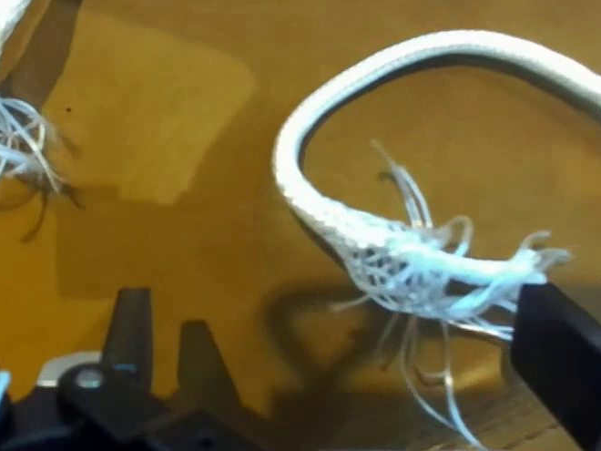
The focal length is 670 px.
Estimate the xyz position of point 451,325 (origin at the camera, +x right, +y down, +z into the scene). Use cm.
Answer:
(3.9, 2.7, 18.4)

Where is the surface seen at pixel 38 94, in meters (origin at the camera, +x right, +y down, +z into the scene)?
(-0.077, -0.039, 0.190)

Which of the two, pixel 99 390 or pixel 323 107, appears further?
pixel 323 107

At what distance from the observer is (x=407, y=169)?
0.187 metres

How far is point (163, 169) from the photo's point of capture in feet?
0.618

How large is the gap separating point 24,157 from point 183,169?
0.048m

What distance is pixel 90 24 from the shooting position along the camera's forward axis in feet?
0.629

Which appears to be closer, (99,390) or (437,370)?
(99,390)

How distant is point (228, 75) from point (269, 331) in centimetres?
7.3

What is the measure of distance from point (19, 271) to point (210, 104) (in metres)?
0.074

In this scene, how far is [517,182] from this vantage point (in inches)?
7.34

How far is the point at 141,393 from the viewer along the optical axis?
0.345ft

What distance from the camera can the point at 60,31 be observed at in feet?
0.628

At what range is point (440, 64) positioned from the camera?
0.189m

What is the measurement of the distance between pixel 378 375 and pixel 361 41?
9.2cm

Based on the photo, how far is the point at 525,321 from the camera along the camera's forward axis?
157 mm

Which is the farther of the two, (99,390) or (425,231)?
(425,231)

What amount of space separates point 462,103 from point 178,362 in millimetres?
105

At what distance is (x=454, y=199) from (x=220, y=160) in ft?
0.212

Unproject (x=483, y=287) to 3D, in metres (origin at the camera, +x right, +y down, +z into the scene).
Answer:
(0.046, 0.016, 0.178)

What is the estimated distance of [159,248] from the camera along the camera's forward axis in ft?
0.613
